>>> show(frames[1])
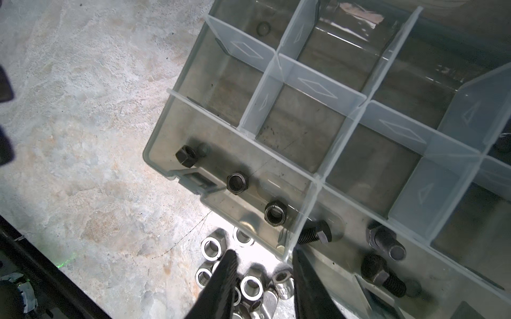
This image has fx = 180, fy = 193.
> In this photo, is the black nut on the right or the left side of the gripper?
Left.
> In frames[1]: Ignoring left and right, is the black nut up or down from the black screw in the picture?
Up.
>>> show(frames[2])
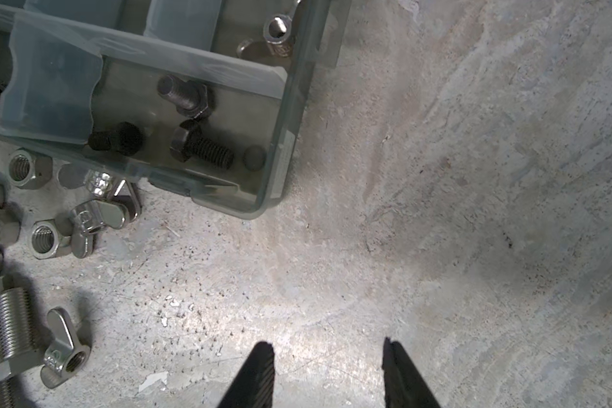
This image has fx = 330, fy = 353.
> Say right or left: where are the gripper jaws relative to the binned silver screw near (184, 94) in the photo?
Right.
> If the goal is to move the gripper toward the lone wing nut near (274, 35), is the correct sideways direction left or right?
Left.
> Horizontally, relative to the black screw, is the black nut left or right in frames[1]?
Left.
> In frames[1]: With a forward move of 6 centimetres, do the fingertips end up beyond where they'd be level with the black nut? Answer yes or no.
No.
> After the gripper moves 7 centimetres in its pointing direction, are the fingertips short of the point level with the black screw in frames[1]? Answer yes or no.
No.
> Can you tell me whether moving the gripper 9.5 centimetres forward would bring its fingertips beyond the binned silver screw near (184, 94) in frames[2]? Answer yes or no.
No.
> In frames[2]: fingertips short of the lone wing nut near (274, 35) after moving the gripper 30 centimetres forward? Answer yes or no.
No.
